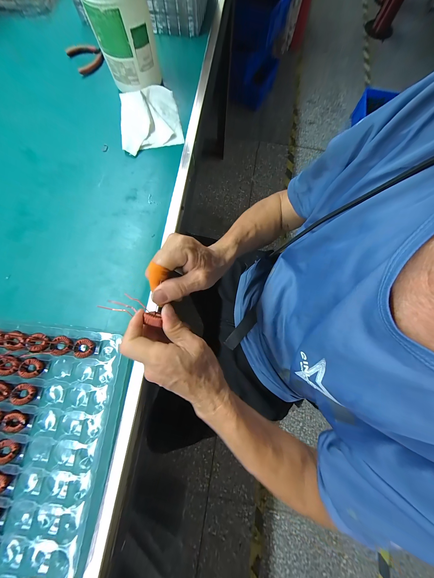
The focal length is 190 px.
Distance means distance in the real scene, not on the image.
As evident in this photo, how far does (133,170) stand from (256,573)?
149.2 centimetres

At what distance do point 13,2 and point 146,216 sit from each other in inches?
25.23

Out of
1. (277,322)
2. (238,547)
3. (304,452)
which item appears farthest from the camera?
(238,547)

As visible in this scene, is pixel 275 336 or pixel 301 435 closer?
pixel 275 336

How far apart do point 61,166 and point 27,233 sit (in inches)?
5.75

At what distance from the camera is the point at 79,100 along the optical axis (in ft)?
1.332

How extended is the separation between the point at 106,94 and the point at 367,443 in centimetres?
72.7

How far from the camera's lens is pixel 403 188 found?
16.1 cm

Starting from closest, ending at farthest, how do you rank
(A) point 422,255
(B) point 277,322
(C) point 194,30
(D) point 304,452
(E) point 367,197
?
1. (A) point 422,255
2. (E) point 367,197
3. (D) point 304,452
4. (B) point 277,322
5. (C) point 194,30

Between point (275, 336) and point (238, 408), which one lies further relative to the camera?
point (275, 336)

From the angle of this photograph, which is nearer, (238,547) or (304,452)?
(304,452)

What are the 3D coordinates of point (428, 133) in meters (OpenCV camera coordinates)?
(0.171, -0.126, 0.155)

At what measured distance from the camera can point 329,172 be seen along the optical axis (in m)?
0.246

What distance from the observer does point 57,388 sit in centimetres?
27.9

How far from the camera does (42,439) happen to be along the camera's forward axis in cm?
25.6

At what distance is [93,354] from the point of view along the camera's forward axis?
28.1 centimetres

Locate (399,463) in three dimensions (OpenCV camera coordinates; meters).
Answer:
(0.165, 0.158, 0.173)

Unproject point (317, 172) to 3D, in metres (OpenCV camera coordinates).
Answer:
(0.134, -0.157, 0.256)

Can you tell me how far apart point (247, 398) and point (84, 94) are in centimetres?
74.8

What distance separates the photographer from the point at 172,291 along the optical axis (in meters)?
0.206

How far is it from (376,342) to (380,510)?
15.8 cm

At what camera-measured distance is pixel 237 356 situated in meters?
0.442

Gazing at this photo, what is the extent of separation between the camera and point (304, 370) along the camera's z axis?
26.3cm
